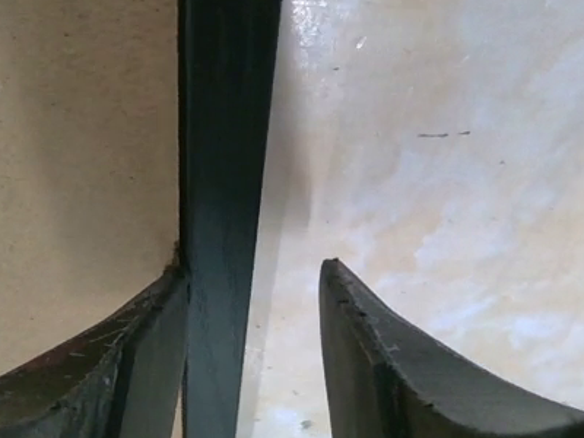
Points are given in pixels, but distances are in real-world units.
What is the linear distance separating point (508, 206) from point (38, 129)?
0.11 m

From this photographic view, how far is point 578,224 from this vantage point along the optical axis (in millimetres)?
171

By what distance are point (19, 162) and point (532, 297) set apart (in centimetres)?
14.8

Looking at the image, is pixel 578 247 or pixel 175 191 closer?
pixel 175 191

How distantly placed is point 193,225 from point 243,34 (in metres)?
0.05

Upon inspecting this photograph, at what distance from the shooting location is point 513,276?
18.2 cm

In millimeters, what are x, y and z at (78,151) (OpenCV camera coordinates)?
(-42, -13, 120)

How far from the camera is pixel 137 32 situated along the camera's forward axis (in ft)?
0.34

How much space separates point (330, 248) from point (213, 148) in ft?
0.15

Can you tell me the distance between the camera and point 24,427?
0.05m

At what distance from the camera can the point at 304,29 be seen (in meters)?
0.11

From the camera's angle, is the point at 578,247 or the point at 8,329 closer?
the point at 8,329

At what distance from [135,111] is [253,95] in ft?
0.07

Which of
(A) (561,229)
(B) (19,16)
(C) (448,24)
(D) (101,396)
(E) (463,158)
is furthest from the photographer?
(A) (561,229)

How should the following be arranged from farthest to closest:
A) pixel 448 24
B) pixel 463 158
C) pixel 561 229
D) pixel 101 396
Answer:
pixel 561 229, pixel 463 158, pixel 448 24, pixel 101 396

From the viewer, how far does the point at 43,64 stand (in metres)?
0.10

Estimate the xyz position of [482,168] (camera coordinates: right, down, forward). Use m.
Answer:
(0.044, -0.012, 0.149)

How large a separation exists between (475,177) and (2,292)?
0.11 m

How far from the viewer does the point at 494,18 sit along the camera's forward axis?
4.71 inches

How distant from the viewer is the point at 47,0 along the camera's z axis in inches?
3.84

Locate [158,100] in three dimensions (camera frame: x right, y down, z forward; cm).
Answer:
(-2.5, -2.2, 11.5)

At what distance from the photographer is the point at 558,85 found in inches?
5.32

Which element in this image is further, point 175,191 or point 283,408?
point 283,408
